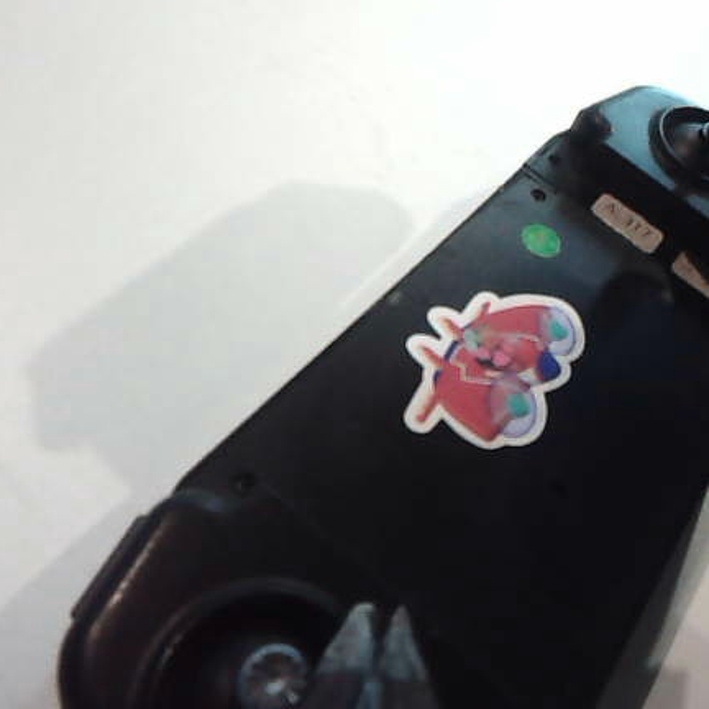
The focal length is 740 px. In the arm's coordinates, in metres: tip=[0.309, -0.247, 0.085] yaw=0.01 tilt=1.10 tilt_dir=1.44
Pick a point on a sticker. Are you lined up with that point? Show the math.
Sticker: at (501, 350)
Going straight down, the gripper lands at: (313, 699)
Error right in the picture ≈ 0.027 m
Error up in the picture ≈ 0.065 m
Picture right, in the arm's axes = (cos(yaw), sin(yaw)) = (cos(0.01), sin(0.01)) = (1.000, 0.010)
Picture up, in the arm's axes = (-sin(yaw), cos(yaw)) = (-0.010, 1.000)
Move = error right * picture right + error up * picture up = 0.027 * (1.000, 0.010) + 0.065 * (-0.010, 1.000) = (0.026, 0.065) m
Target = tip + move = (0.309, -0.247) + (0.026, 0.065) = (0.335, -0.182) m
Length of the move = sqrt(0.026^2 + 0.065^2) = 0.070 m
Lined up (within 0.02 m)? 0.070 >= 0.02, so no
